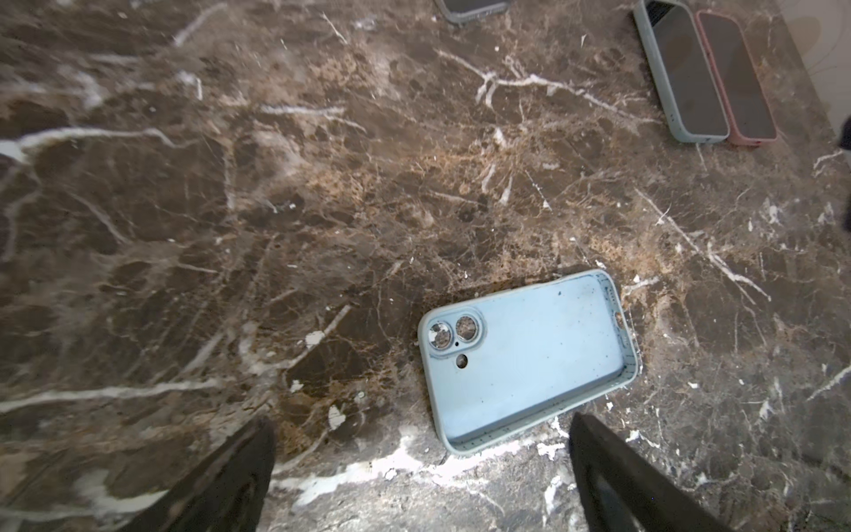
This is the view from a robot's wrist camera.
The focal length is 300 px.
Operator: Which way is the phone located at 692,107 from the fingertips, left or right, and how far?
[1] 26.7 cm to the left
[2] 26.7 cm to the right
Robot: 2
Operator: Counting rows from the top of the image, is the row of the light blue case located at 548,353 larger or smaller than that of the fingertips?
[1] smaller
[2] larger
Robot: 1
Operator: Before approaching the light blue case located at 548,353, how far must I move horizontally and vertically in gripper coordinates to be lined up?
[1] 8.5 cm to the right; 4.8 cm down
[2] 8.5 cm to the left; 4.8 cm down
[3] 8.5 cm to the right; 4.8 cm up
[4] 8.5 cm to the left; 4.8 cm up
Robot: 1
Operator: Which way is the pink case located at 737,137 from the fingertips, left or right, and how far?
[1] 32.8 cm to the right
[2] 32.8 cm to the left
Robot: 1
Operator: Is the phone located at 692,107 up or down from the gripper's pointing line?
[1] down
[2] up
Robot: 2
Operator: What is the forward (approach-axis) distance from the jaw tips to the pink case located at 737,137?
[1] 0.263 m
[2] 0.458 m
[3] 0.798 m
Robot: 1
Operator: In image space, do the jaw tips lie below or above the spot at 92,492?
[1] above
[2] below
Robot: 1
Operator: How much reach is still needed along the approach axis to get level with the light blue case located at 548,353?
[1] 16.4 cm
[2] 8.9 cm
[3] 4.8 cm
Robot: 2
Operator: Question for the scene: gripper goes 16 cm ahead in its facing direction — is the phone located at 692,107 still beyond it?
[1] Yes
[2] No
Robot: 1
